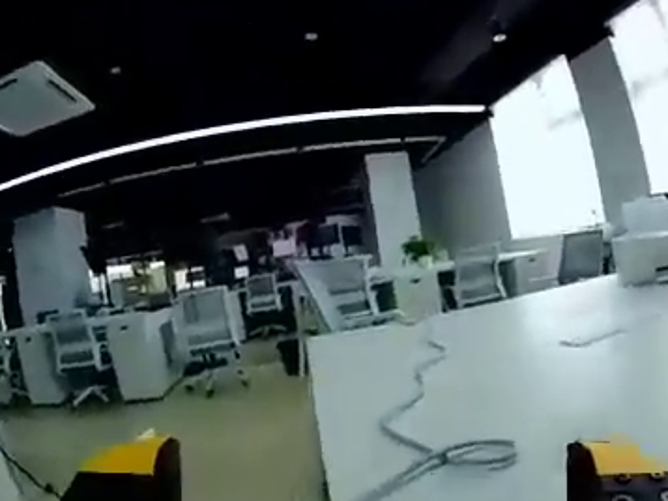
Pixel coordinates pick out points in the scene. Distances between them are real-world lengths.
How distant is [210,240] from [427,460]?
389.5cm

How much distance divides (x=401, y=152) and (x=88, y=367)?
5.004 meters

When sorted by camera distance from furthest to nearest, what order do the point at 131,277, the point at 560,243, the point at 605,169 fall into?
the point at 131,277 > the point at 560,243 > the point at 605,169

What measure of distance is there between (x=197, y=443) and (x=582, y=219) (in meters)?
3.744

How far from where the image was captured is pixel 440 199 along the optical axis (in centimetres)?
608.4

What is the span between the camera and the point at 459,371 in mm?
600

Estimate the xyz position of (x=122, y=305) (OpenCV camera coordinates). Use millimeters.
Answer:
(-2446, 608, 4038)

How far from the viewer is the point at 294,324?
17.275ft

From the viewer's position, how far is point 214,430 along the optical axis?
2.274 m

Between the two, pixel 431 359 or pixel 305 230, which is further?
pixel 305 230

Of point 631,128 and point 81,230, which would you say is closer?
point 631,128

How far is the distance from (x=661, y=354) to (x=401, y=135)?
532.5 cm

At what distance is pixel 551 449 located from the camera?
0.961 feet

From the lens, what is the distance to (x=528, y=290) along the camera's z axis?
323.4 cm

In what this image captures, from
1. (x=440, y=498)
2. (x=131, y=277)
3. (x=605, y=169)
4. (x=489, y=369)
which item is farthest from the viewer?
(x=131, y=277)

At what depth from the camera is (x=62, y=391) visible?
9.271 ft

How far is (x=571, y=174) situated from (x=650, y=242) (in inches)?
111.55

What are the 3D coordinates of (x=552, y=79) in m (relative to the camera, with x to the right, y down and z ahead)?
(2.170, -1.766, 3.266)

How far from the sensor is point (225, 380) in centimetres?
344.6

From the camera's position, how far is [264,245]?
5.411 metres

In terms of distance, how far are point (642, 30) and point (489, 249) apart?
238.4cm

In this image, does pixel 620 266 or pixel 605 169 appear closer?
pixel 620 266

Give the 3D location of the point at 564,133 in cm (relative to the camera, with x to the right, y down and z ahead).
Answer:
(225.1, -118.8, 330.0)
